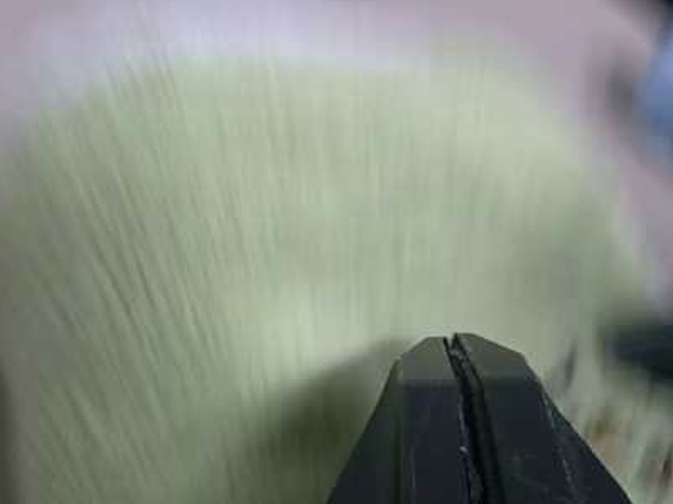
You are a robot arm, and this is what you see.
The difference in camera distance, the spot at pixel (459, 272) minus the spot at pixel (53, 324), is 3.9 cm.
The difference in camera distance, the spot at pixel (380, 331) minus the spot at pixel (98, 376), is 2.5 cm.
In this image, the depth of the spot at pixel (68, 218) is roughly 9.0 cm.
The range from the camera to the spot at pixel (223, 91) is 10.7 cm.
Seen from the camera, the spot at pixel (135, 91) lies at a depth of 10.1 cm.
